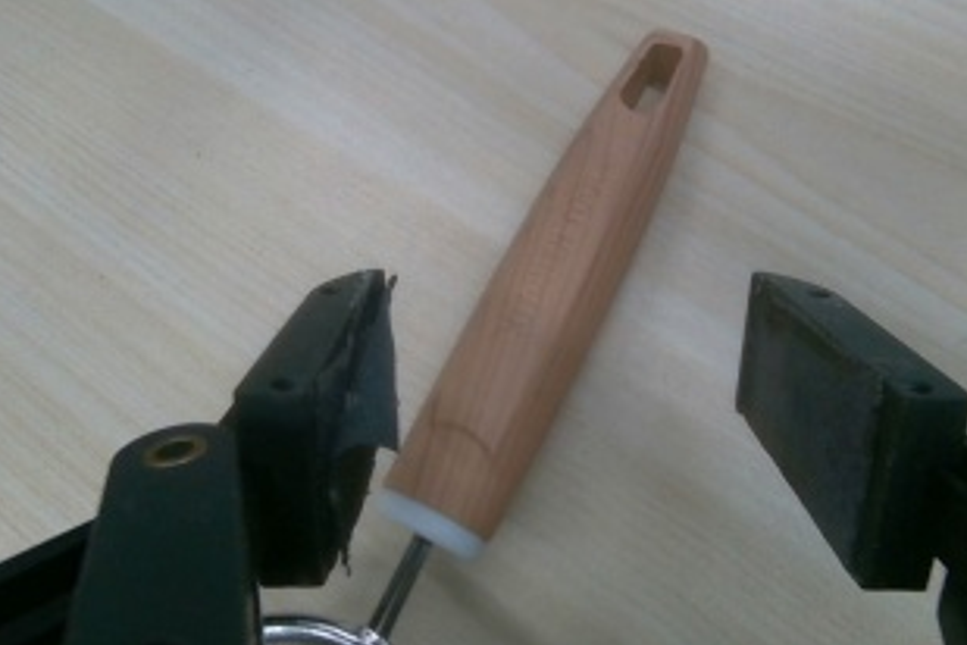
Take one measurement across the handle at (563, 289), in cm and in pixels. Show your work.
Real size ≈ 2.3 cm
Edges: (506, 260), (606, 312)
Apparent size = √((606 - 506)² + (312 - 260)²) = 113 px
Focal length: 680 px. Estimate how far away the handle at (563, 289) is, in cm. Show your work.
Distance = focal length · real size / apparent size = 680 · 2.3 / 113 = 13.8 cm
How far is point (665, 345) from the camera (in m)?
0.145
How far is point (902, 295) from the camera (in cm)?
14.6
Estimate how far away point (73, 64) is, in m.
0.178
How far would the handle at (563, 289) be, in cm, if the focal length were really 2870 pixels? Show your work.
Distance = focal length · real size / apparent size = 2870 · 2.3 / 113 = 58.4 cm
